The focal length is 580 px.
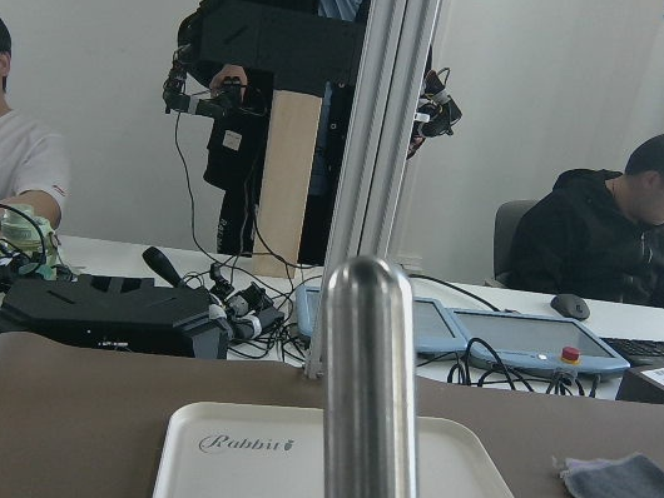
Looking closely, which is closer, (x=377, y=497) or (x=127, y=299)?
(x=377, y=497)

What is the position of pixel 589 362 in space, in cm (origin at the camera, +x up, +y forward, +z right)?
(-19.9, 102.2, 45.2)

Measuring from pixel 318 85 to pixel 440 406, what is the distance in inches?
28.38

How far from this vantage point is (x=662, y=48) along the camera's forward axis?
7.364 ft

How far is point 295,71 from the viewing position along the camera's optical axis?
1146 millimetres

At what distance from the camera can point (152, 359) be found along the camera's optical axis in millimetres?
656

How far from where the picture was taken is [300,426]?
582 mm

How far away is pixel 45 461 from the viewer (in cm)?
47.7

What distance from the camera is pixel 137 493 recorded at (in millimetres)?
459

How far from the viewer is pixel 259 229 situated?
1.24 meters

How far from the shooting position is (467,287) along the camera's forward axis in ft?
4.64

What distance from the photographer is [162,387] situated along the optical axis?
0.61 metres

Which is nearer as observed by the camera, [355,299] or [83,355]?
[355,299]

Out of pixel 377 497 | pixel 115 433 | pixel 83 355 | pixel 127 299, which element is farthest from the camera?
pixel 127 299

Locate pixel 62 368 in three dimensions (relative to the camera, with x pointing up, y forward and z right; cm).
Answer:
(-12.6, 61.1, -28.3)

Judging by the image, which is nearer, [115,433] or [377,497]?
[377,497]

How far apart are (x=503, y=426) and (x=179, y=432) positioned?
0.35 m

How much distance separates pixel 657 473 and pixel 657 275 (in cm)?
126.6

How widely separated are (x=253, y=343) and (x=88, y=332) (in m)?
0.33

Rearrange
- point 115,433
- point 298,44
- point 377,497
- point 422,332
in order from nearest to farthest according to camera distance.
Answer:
point 377,497 < point 115,433 < point 422,332 < point 298,44

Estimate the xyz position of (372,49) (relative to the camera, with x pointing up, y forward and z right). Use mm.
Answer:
(198, 579, 40)

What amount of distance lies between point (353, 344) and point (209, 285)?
1012 mm

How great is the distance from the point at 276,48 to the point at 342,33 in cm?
13.3
